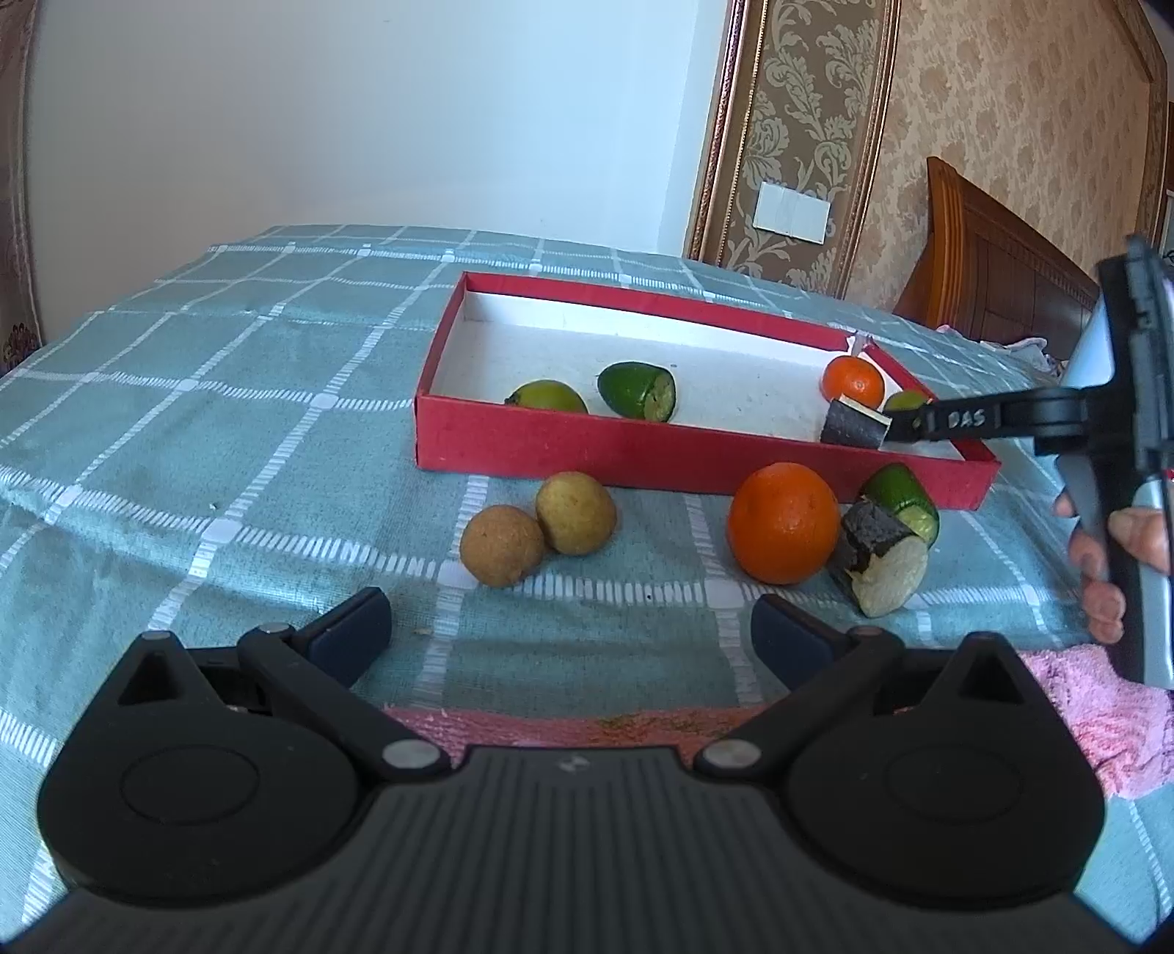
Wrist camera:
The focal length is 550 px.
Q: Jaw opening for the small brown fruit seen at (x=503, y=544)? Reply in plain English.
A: Probably around 2.6 cm.
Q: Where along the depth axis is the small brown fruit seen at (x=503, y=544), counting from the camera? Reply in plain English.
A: It's roughly 16.1 cm from the lens.
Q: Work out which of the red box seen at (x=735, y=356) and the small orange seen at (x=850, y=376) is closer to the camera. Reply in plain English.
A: The small orange is closer.
